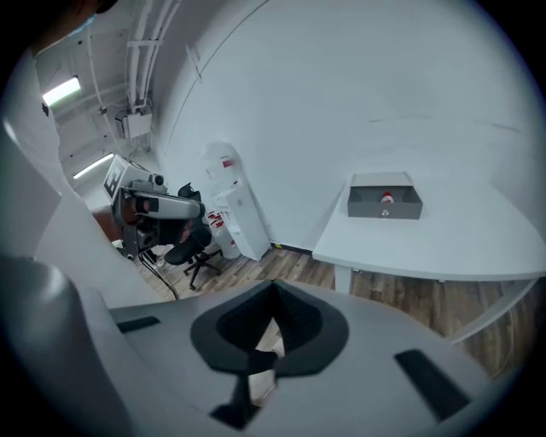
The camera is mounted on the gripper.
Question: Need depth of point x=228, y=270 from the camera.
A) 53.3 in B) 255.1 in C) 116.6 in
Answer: A)

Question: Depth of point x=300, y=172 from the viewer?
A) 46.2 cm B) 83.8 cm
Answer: B)

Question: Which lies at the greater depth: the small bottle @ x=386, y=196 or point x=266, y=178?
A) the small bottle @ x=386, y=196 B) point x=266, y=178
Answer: B)

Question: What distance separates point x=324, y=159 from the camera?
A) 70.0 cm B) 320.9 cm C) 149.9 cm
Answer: A)

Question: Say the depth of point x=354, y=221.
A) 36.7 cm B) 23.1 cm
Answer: A)

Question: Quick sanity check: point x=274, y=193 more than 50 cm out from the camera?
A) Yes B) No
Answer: A)

